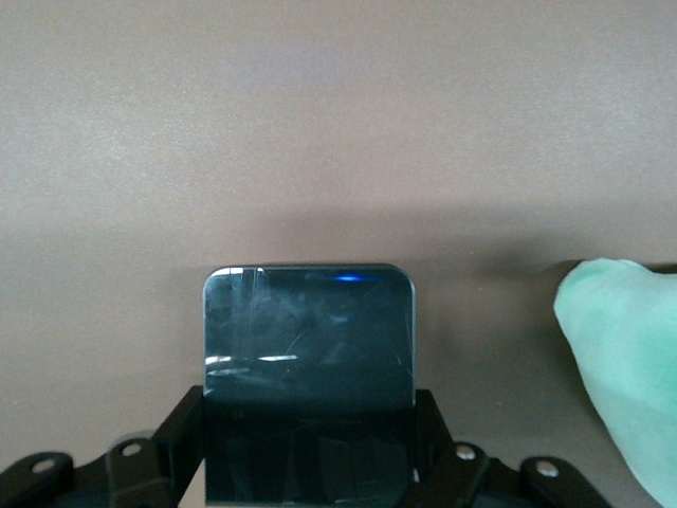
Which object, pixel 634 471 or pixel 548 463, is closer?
pixel 548 463

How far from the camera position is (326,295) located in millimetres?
140

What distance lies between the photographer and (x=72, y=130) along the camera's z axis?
164 millimetres

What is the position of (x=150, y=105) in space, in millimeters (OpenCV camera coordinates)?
(-77, -60, 163)

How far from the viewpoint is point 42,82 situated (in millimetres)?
161

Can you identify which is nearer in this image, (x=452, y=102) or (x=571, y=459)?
(x=452, y=102)

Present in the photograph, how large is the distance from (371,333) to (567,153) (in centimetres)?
11.5

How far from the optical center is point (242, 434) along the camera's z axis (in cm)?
14.2

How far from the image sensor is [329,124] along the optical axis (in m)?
0.167

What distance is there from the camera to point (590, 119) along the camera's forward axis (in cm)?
17.1

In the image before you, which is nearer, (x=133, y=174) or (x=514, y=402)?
(x=133, y=174)

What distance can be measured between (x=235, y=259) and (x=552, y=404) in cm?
16.1

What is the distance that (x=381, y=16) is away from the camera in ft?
0.531

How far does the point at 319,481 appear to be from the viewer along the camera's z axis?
5.46 inches

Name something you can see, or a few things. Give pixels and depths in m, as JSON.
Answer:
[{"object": "phone", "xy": [307, 372], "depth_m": 0.141}]

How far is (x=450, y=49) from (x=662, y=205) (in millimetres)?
116

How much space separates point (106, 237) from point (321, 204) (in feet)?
0.299

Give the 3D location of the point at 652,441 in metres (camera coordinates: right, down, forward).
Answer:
(0.101, 0.060, 0.132)
